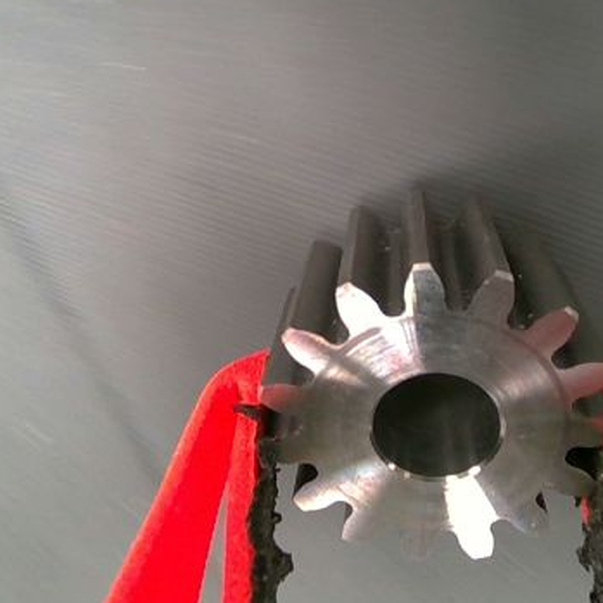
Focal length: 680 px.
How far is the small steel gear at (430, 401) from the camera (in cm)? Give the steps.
Real span ≈ 4.3 cm
Endpoints: (310, 264), (539, 525)
Span in the image = √((539 - 310)² + (525 - 264)²) = 347 px
Distance from the camera = focal length × real span / span in the image = 680 × 4.3 / 347 = 8.4 cm
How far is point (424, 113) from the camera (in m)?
0.10
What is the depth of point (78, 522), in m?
0.14
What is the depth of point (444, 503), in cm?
8.0
